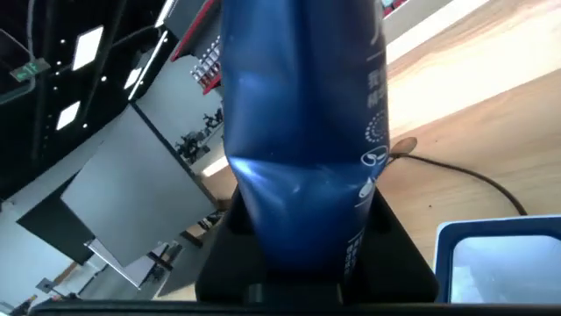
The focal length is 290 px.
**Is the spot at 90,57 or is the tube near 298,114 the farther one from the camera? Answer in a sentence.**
Between the tube near 298,114 and the spot at 90,57, the one that lies farther from the camera is the spot at 90,57.

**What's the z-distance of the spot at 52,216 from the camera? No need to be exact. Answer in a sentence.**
The distance between the lens and the spot at 52,216 is 2676 mm.

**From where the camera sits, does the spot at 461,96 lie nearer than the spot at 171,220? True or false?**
True

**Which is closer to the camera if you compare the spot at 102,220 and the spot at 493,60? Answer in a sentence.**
From the camera's viewpoint, the closer of the spot at 102,220 and the spot at 493,60 is the spot at 493,60.

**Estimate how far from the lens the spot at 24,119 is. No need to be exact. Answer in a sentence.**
The camera is separated from the spot at 24,119 by 3447 mm.

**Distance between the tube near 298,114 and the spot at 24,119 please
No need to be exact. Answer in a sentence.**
Measured point to point, the tube near 298,114 and the spot at 24,119 are 4618 mm apart.

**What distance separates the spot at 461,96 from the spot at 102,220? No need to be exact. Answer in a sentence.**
The distance separating the spot at 461,96 and the spot at 102,220 is roughly 891 mm.

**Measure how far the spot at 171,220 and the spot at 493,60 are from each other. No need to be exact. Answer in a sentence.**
The spot at 171,220 and the spot at 493,60 are 729 mm apart.

